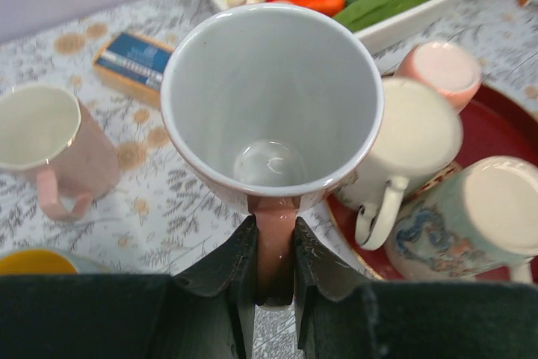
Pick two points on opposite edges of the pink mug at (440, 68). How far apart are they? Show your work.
True span: about 7.9 cm
Opposite edges: (410, 51), (477, 90)
Span in pixels = sqrt((477 - 410)^2 + (90 - 51)^2) = 78 px
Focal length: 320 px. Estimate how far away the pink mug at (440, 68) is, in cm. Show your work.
Depth = focal length * true span / span in pixels = 320 * 7.9 / 78 = 32.4 cm
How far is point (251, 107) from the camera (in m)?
0.16
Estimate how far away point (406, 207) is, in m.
0.32
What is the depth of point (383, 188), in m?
0.29
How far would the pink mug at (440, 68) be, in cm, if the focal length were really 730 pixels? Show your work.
Depth = focal length * true span / span in pixels = 730 * 7.9 / 78 = 73.9 cm
